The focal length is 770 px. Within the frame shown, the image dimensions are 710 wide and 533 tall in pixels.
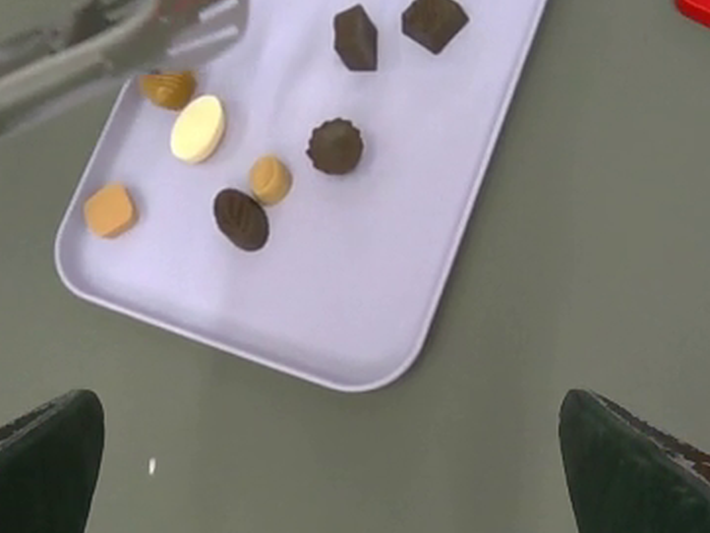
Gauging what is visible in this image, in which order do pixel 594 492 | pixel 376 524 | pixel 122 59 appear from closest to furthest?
pixel 594 492, pixel 122 59, pixel 376 524

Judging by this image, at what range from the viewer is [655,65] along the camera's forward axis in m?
0.384

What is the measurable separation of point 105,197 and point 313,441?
0.184 m

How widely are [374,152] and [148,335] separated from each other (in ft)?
0.512

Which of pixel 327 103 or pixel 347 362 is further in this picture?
pixel 327 103

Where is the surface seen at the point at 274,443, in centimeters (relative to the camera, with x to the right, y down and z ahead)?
(-4.0, 8.8, 37.8)

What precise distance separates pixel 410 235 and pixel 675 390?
14.4 centimetres

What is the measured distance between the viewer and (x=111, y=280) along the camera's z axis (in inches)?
16.94

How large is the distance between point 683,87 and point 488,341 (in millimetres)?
156

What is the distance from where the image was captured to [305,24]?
1.463 ft

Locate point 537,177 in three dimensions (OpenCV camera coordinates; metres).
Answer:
(0.090, -0.043, 0.383)

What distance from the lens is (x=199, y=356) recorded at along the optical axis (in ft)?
1.322

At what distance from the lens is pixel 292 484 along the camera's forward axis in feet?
1.212

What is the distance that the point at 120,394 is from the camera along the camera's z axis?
409mm

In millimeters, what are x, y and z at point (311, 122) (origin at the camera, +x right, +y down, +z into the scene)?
(-24, -78, 425)

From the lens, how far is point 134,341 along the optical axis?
41.6 centimetres

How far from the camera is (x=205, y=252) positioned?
1.375ft

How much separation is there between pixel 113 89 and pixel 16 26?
9.9cm

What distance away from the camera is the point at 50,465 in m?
0.120

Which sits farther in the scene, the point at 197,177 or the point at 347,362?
the point at 197,177

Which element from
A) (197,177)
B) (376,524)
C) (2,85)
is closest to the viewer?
(2,85)

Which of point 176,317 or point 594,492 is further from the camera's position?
point 176,317

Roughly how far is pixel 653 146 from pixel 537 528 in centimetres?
18.7
